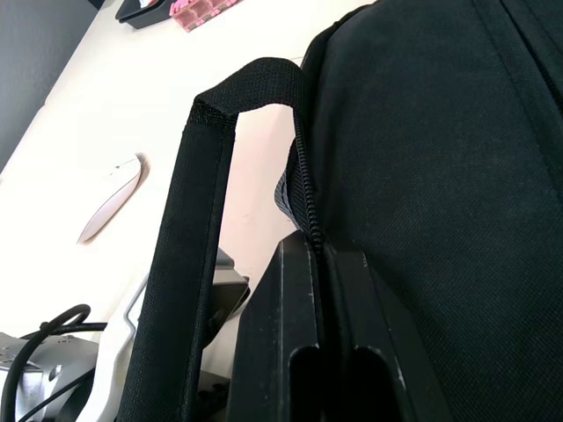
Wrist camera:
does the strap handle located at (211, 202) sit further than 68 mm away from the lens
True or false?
true
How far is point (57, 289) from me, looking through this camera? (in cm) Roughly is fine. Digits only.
33
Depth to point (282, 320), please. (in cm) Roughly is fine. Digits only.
6
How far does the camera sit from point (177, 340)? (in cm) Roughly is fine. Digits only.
9
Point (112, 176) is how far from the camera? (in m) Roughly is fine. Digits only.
0.35
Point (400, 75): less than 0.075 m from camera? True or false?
false
